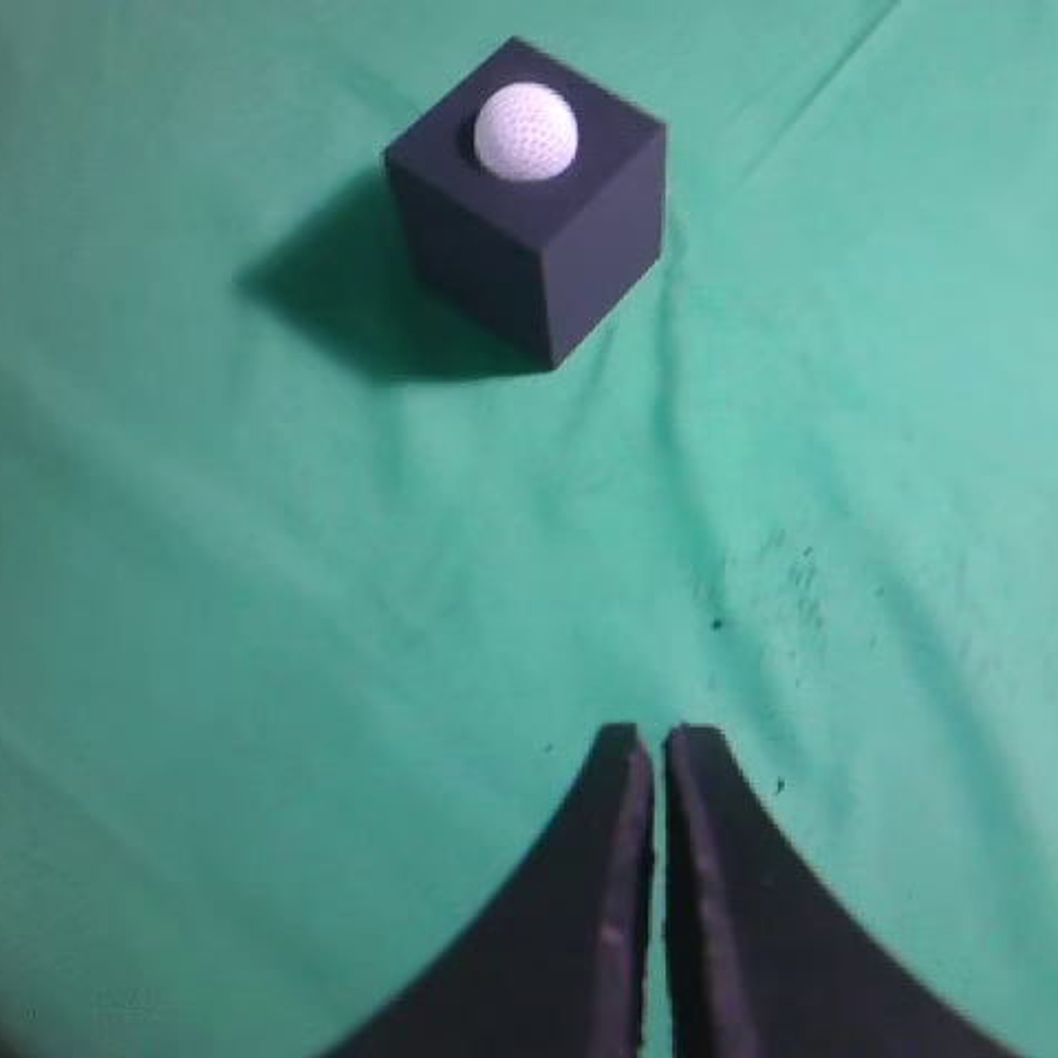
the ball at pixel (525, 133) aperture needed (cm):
3.8
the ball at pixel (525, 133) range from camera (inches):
16.1
